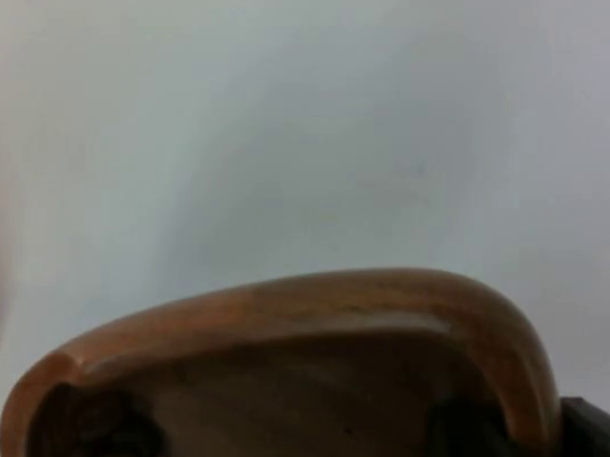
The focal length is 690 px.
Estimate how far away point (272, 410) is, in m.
0.12
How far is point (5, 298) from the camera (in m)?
0.29
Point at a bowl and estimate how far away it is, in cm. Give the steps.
Location: (290, 391)
Edges: (10, 394), (555, 391)
Size in the image = √((555 − 10)² + (394 − 391)²) = 545 px
True size ≈ 9.2 cm
Depth = focal length × true size / size in the image = 690 × 9.2 / 545 = 11.6 cm
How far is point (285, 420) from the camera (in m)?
0.12
